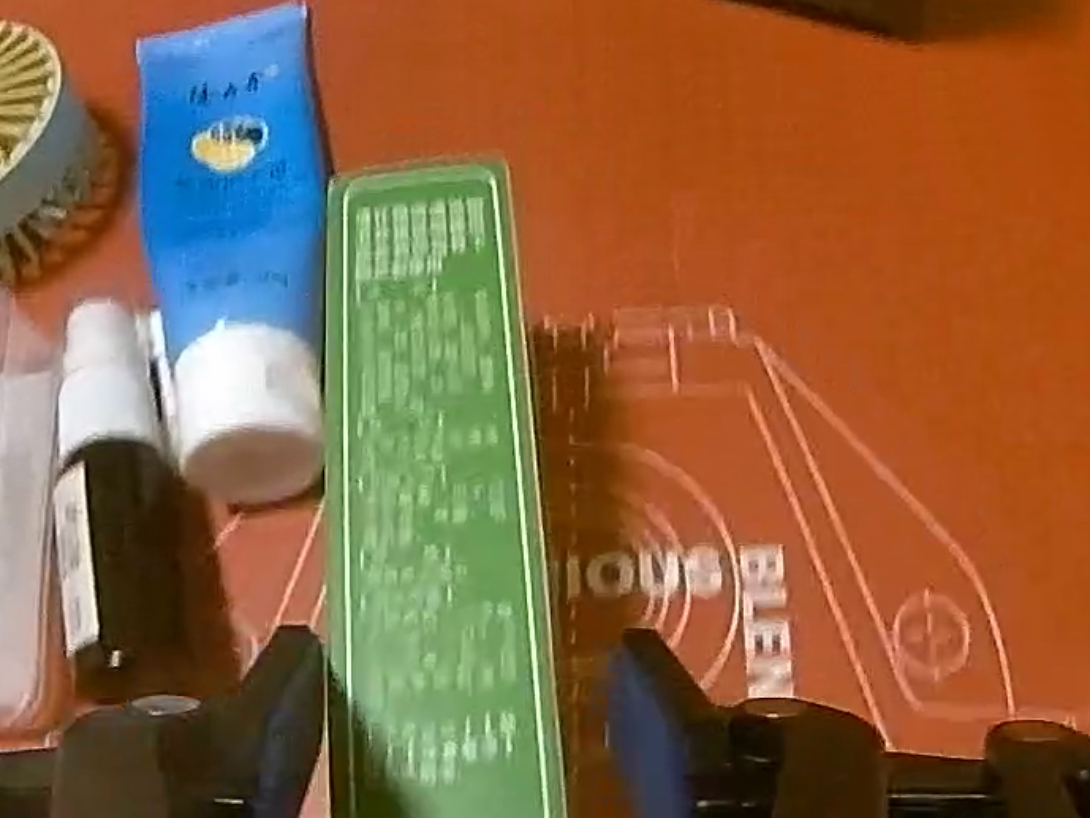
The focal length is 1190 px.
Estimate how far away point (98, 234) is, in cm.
27.0
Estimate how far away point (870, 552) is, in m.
0.21
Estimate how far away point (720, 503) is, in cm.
22.0
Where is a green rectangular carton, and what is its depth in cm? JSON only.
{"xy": [445, 526], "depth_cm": 14.3}
